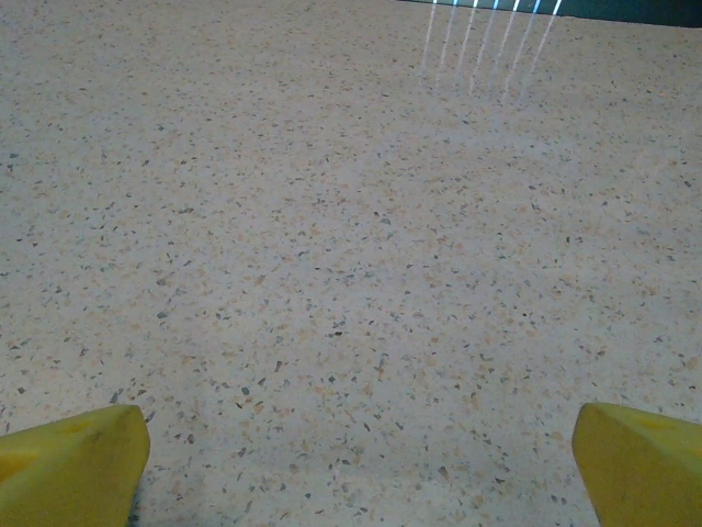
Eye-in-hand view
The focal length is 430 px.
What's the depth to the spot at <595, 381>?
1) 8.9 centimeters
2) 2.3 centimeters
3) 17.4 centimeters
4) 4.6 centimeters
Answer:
3) 17.4 centimeters
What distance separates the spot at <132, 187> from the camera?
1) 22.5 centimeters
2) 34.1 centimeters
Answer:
1) 22.5 centimeters
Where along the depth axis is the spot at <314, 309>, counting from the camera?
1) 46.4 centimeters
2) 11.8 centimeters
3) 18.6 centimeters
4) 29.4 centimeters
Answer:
3) 18.6 centimeters
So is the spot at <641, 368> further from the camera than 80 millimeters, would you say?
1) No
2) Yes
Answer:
2) Yes
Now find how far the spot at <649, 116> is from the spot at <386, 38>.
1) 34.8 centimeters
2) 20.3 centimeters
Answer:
2) 20.3 centimeters
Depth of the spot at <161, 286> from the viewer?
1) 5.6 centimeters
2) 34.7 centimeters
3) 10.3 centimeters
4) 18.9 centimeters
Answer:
4) 18.9 centimeters
